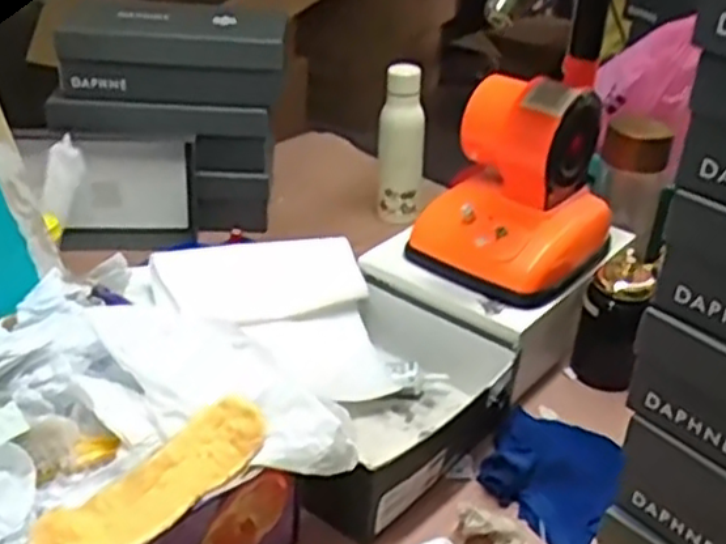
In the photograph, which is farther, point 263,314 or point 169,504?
point 263,314

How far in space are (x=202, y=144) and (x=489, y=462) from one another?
582mm

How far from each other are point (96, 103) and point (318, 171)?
426mm

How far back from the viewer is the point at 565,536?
0.833 m

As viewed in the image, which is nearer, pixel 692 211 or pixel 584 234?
pixel 692 211

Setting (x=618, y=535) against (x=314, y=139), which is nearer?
(x=618, y=535)

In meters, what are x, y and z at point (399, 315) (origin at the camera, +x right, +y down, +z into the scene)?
(0.042, 0.050, 1.008)

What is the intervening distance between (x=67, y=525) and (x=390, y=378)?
0.415 m

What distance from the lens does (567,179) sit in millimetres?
988

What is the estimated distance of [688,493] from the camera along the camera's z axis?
0.679 metres

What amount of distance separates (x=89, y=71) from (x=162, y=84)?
0.309 ft

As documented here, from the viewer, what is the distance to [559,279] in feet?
3.290

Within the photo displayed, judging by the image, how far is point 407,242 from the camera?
101.9 cm

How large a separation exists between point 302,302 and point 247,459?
0.332 metres

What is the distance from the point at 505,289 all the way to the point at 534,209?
0.091 m

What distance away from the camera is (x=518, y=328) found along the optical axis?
3.056 ft

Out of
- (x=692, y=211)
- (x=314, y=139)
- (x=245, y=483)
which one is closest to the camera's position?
(x=692, y=211)

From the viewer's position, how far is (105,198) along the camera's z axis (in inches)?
47.39

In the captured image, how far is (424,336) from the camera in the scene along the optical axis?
0.999 metres

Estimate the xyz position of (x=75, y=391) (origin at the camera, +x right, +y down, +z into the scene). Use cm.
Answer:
(-23.9, 9.9, 73.7)

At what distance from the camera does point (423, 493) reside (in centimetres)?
86.7

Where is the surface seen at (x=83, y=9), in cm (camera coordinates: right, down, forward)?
(-36.8, -34.5, 116.8)

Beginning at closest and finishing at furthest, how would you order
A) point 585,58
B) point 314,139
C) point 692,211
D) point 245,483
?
point 692,211 < point 245,483 < point 585,58 < point 314,139
